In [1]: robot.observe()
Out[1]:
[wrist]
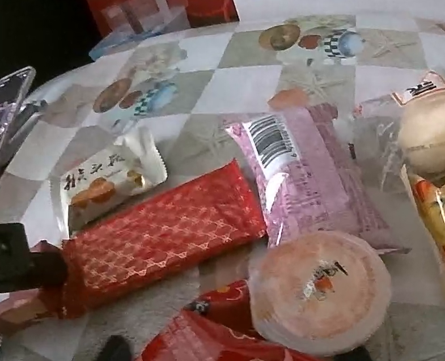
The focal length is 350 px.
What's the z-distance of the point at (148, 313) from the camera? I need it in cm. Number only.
16.0

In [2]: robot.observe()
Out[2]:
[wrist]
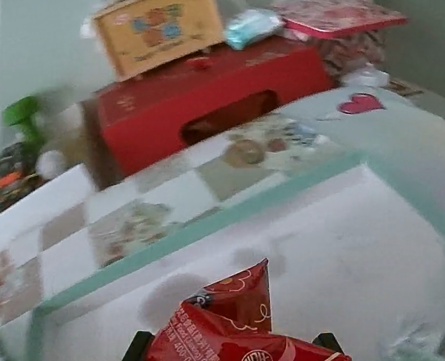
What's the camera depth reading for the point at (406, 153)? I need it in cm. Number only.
28.5

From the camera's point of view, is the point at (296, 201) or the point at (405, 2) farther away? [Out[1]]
point at (405, 2)

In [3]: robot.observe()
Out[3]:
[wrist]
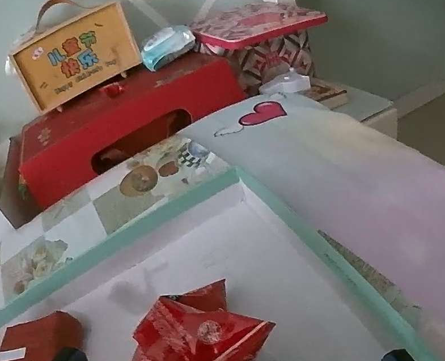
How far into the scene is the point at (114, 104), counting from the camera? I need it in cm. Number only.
47.2

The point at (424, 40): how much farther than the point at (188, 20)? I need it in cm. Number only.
35.0

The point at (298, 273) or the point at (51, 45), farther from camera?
point at (51, 45)

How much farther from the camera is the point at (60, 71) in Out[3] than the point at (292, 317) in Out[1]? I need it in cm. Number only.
42.0

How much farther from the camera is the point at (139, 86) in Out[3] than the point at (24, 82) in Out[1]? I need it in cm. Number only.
15.1

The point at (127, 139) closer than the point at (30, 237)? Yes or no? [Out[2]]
No.

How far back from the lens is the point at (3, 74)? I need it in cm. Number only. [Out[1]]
46.8

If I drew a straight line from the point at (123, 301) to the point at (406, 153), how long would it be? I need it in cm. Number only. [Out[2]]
27.2

